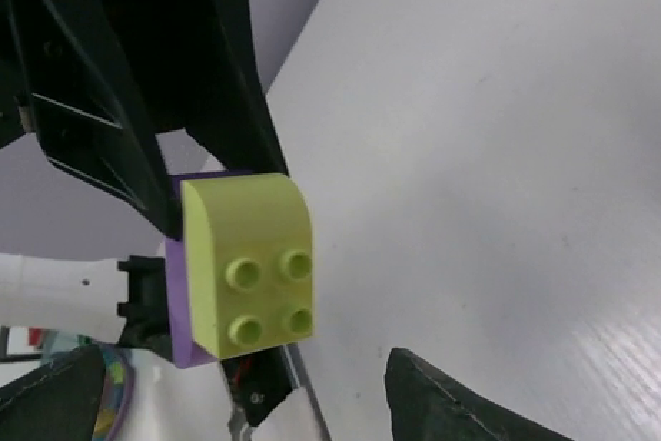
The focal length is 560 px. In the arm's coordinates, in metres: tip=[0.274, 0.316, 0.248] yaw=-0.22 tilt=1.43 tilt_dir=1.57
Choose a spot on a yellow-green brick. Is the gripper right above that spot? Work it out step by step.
Yellow-green brick: pixel (246, 221)
Spot straight below the gripper: (660, 437)
Error right in the image ≈ 0.013 m (measured parallel to the ground, though from here the point appears left of the landing spot)
Error up in the image ≈ 0.033 m
Image right, in the arm's axes = (cos(yaw), sin(yaw)) = (cos(-0.22), sin(-0.22)) = (0.976, -0.218)
Image up, in the arm's axes = (-sin(yaw), cos(yaw)) = (0.218, 0.976)
Move = error right · image right + error up · image up = 0.013 · (0.976, -0.218) + 0.033 · (0.218, 0.976) = (0.020, 0.029) m
Target = tip + move = (0.274, 0.316) + (0.020, 0.029) = (0.294, 0.345) m
Length of the move = √(0.020² + 0.029²) = 0.035 m
Lined up (within 0.02 m)? 0.035 ≥ 0.02, so no
